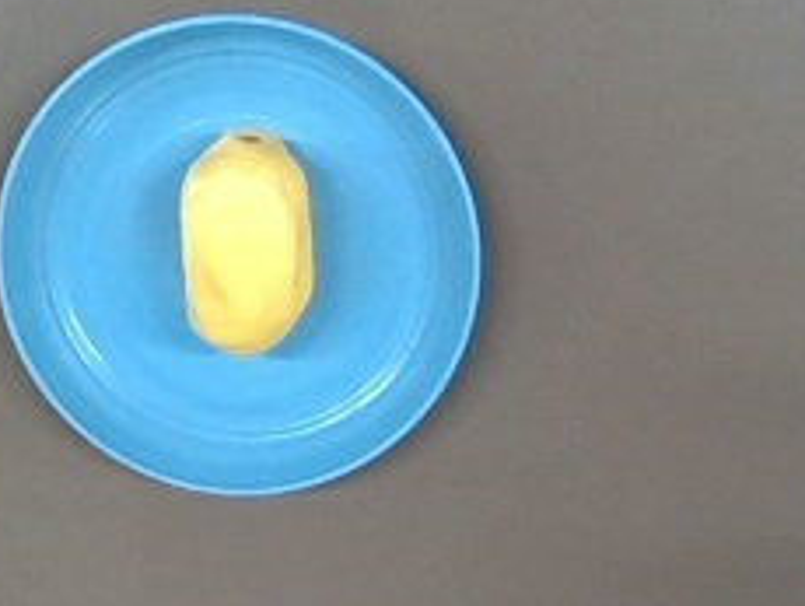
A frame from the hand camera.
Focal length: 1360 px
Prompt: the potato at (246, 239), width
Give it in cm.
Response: ~5.0 cm

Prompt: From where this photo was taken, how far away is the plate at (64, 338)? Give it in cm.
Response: ~57.0 cm

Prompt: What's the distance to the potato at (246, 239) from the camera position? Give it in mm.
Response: ~515 mm

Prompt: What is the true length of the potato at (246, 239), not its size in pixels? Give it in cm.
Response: ~8.5 cm

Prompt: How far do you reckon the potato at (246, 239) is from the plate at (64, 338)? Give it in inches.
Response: ~4.2 in

